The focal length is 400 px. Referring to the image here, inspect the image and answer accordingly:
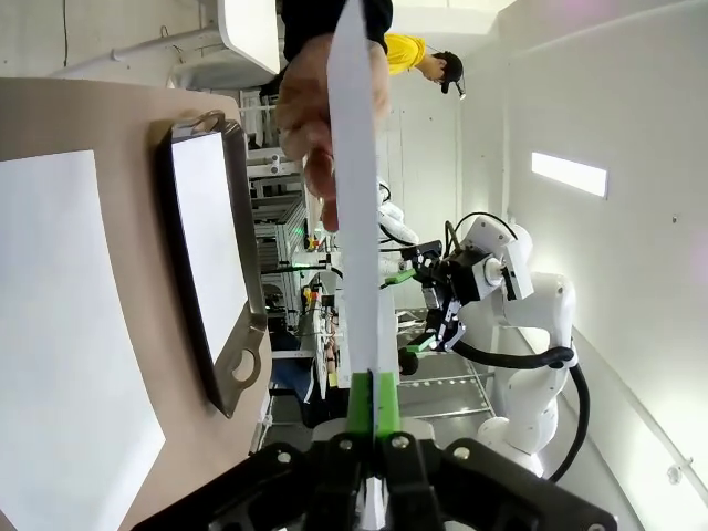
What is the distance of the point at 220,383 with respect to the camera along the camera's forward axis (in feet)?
1.78

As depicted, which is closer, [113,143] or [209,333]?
[113,143]

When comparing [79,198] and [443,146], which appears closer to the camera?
[79,198]

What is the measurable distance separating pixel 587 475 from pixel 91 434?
321.2cm

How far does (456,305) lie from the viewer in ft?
1.83

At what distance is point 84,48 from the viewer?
120.4 centimetres

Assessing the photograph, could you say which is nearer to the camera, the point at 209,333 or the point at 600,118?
the point at 209,333

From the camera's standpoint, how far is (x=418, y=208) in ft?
17.02

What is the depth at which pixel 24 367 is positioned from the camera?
0.615 ft

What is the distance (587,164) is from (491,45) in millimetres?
1967

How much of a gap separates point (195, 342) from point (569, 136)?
2.94m

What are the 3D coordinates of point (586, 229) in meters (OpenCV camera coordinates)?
(1.654, -0.270, 2.503)

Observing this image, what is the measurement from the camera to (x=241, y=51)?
29.94 inches

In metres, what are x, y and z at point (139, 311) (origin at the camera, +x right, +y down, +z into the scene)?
(-0.209, 0.043, 0.352)

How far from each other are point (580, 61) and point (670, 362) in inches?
79.88

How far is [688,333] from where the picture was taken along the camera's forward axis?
154.0 cm

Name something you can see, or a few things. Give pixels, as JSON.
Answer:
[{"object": "held sheet", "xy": [356, 199]}]

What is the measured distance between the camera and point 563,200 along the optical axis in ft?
9.07
